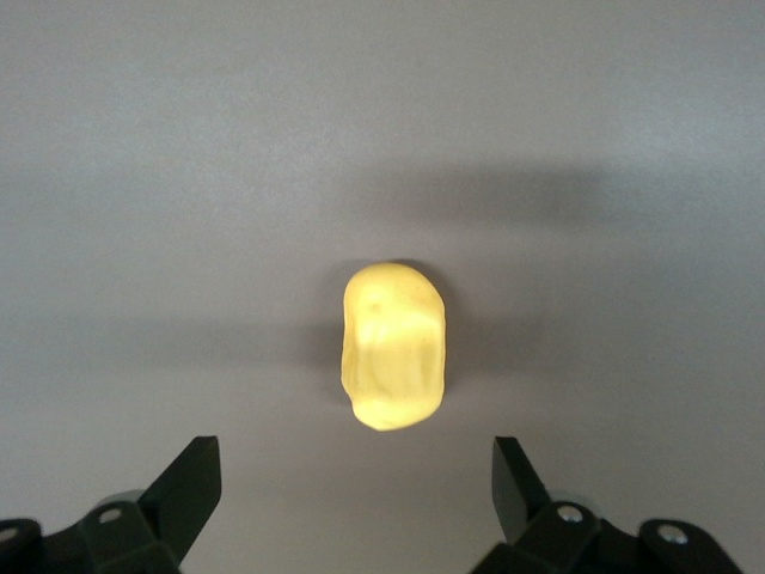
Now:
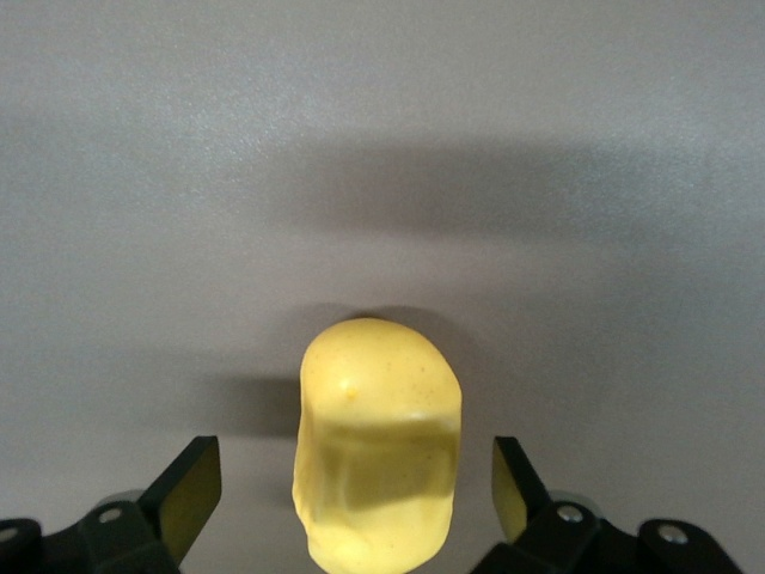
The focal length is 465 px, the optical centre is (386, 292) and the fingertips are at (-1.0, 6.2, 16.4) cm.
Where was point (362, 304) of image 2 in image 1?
[383, 258]
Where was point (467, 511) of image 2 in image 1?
[460, 405]
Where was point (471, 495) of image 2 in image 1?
[462, 393]
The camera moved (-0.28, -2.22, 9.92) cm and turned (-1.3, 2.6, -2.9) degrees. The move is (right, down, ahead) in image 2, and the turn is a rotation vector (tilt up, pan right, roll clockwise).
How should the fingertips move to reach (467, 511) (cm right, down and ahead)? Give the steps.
In image 1: (460, 405)
Lens distortion: small
Without the rotation = (460, 405) rotated by (1.3, -2.6, 2.9) degrees = (433, 396)
Disparity in y = 396 - 511 = -115 px
Pixels from centre = 396 - 292 = 104 px
Depth = (focal length * move down - pixels from centre * move ahead) / disparity = (465 * (-2.22) - 104 * 9.92) / (-115) = (-1032.3 - 1031.68) / (-115) = -2063.98 / (-115) = 17.9 cm
Right of the camera = (x - centre x) * depth / focal length = (467 - 386) * 17.9 / 465 = 3.1 cm
Down from the camera = (y - centre y) * depth / focal length = (511 - 292) * 17.9 / 465 = 8.4 cm
From the fingertips = (right, down, depth) - fingertips = (3.1, 8.4, 17.9) - (-1.0, 6.2, 16.4) = (4.1, 2.2, 1.5) cm
If I closed now, would that point be between the fingertips? no
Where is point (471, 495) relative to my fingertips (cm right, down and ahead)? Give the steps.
In image 1: (462, 393)
Lens distortion: small
Without the rotation = (462, 393) rotated by (1.3, -2.6, 2.9) degrees = (435, 385)
Disparity in y = 385 - 495 = -110 px
Pixels from centre = 385 - 292 = 93 px
Depth = (focal length * move down - pixels from centre * move ahead) / disparity = (465 * (-2.22) - 93 * 9.92) / (-110) = (-1032.3 - 922.56) / (-110) = -1954.86 / (-110) = 17.8 cm
Right of the camera = (x - centre x) * depth / focal length = (471 - 386) * 17.8 / 465 = 3.3 cm
Down from the camera = (y - centre y) * depth / focal length = (495 - 292) * 17.8 / 465 = 7.8 cm
From the fingertips = (right, down, depth) - fingertips = (3.3, 7.8, 17.8) - (-1.0, 6.2, 16.4) = (4.3, 1.6, 1.4) cm
If I closed now, would that point be between the fingertips? maybe
